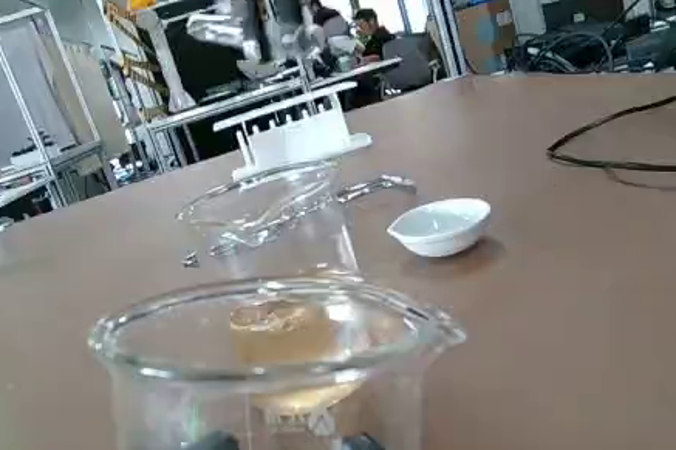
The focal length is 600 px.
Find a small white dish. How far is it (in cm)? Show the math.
Position in the image: (441, 228)
Endpoints: (397, 240), (487, 217)
Apparent size = √((487 − 397)² + (240 − 217)²) = 93 px
Actual size ≈ 5.9 cm
Depth = focal length × actual size ÷ apparent size = 600 × 5.9 ÷ 93 = 38.1 cm
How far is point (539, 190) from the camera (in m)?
0.47
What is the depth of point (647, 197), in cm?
39.8
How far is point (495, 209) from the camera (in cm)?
46.5
